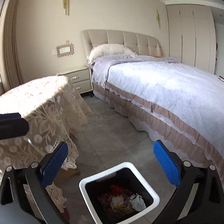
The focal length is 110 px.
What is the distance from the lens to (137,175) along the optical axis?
30.6 cm

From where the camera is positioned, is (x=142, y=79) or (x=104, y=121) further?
(x=104, y=121)

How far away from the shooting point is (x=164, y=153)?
0.287ft

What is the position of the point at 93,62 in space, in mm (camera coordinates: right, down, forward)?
(-248, -666, 1310)

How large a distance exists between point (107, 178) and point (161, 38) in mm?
3188

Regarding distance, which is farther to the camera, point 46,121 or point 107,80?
point 107,80

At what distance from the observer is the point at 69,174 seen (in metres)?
0.54

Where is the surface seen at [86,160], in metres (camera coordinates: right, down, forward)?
(-0.175, 0.336, 0.678)

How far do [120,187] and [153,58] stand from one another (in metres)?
1.70

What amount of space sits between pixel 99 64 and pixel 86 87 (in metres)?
0.43

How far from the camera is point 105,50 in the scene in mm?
1363

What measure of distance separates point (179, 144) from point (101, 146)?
21.94 inches

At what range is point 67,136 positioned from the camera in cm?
29.3

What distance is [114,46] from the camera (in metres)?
1.44

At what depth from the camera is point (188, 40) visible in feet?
5.97

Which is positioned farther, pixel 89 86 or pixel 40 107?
pixel 89 86

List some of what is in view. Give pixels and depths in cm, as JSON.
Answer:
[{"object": "bin", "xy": [83, 186], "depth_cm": 27.7}, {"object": "nightstand", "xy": [80, 79], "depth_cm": 135.5}]

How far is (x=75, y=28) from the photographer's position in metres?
1.22
